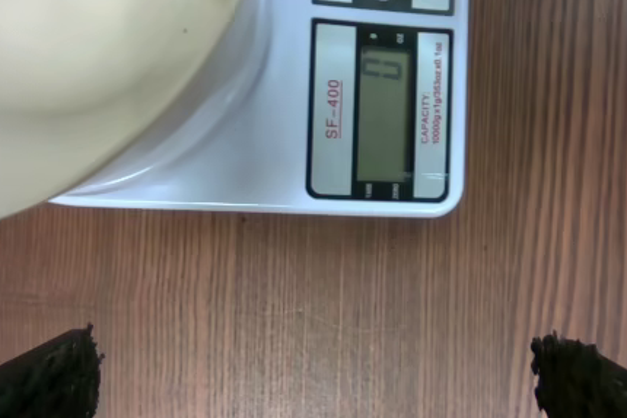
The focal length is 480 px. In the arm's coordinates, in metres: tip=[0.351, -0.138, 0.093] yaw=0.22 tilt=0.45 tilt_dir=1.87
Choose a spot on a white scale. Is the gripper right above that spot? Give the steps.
White scale: at (317, 124)
Going straight down, the gripper lands at: (335, 271)
Error right in the image ~ -0.008 m
Error up in the image ~ 0.058 m
Image right, in the arm's axes = (cos(yaw), sin(yaw)) = (cos(0.22), sin(0.22)) = (0.976, 0.218)
Image up, in the arm's axes = (-sin(yaw), cos(yaw)) = (-0.218, 0.976)
Move = error right * image right + error up * image up = -0.008 * (0.976, 0.218) + 0.058 * (-0.218, 0.976) = (-0.020, 0.055) m
Target = tip + move = (0.351, -0.138) + (-0.020, 0.055) = (0.331, -0.083) m
Length of the move = sqrt((-0.020)**2 + 0.055**2) = 0.059 m
Lined up (within 0.02 m)? 0.059 >= 0.02, so no
